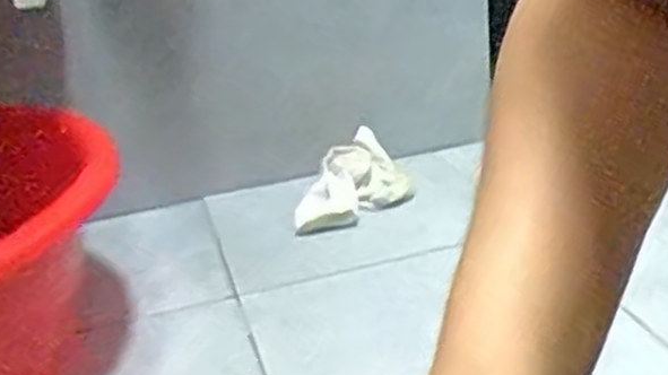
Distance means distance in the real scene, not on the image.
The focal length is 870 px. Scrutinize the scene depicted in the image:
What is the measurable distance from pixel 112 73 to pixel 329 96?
275 mm

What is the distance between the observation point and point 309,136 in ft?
3.564

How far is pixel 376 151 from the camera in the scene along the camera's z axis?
102.1 cm

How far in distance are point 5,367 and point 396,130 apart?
637 mm

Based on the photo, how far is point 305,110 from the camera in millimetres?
1078

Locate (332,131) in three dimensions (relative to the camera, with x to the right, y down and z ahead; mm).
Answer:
(-1, -72, 1110)

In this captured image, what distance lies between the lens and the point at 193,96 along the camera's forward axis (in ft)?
3.325

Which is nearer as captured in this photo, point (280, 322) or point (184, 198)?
point (280, 322)

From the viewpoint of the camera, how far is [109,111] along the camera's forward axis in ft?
3.165

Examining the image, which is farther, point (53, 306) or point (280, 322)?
point (280, 322)

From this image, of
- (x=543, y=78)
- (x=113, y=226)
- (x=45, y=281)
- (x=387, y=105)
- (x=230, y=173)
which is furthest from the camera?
(x=387, y=105)

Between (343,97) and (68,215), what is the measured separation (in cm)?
55.9

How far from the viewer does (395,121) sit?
1149mm

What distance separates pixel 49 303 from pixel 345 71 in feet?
1.800

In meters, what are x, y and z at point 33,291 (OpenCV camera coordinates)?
(-0.222, 0.077, 0.643)

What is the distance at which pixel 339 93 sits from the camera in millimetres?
1106

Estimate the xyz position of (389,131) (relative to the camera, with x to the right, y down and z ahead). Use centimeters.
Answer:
(7.4, -7.4, 114.7)

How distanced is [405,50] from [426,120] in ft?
0.323

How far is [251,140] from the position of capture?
1039mm

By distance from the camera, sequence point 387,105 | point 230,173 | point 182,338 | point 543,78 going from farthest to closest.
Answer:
1. point 387,105
2. point 230,173
3. point 182,338
4. point 543,78

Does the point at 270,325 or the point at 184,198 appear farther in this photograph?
the point at 184,198

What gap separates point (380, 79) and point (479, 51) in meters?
0.154

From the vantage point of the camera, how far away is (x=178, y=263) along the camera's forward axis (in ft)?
2.863
